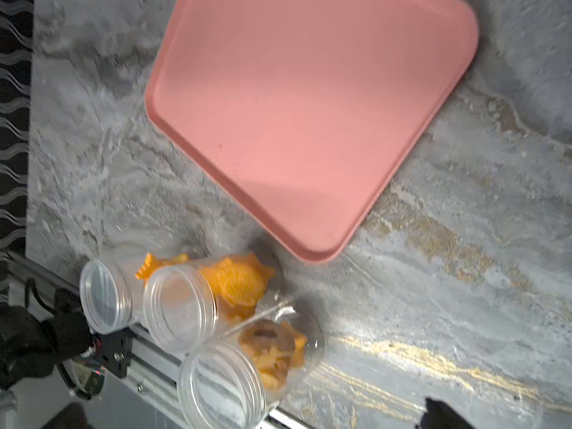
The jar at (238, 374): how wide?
approx. 6.5 cm
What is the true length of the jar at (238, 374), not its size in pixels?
approx. 13.9 cm
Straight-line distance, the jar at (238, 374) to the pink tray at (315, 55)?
approx. 26.0 cm
